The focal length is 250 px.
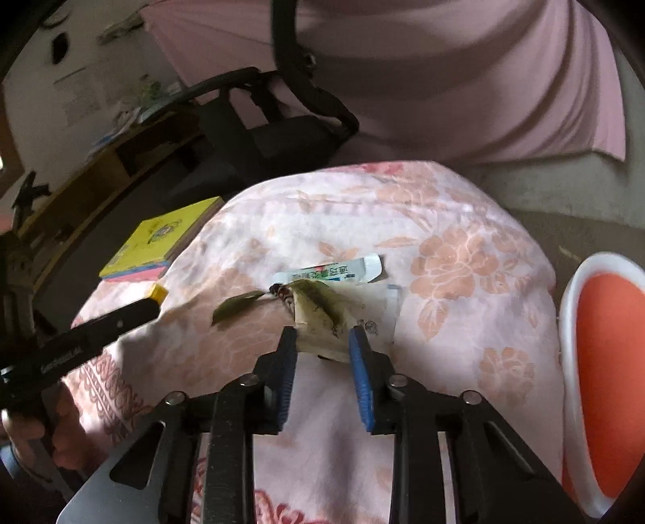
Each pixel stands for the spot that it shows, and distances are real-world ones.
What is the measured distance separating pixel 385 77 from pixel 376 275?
32.31 inches

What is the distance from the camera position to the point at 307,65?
395 millimetres

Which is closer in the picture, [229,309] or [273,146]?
[229,309]

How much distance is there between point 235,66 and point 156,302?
37.82 inches

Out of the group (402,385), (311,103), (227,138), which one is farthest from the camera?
(311,103)

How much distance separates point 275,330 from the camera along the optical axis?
14.8 centimetres

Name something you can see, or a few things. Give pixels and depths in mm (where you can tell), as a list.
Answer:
- white wrapper (335, 272): 174 mm
- cream paper packet (323, 323): 128 mm
- leaf (238, 304): 168 mm
- orange bin (605, 375)

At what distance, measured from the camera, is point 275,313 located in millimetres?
159

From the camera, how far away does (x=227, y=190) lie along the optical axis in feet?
1.557

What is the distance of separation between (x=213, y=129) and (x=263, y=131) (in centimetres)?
41.5

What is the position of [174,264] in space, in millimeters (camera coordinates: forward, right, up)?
(229, -153, 5)

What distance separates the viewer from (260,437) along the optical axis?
0.325 ft

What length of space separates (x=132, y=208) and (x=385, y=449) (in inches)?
38.45

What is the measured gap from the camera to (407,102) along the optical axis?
2.226ft

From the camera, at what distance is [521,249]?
0.141 m

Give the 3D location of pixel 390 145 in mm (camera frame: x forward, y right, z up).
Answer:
(818, 263, 462)

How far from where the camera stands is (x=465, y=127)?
67.0 centimetres

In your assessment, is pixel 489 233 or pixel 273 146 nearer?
pixel 489 233
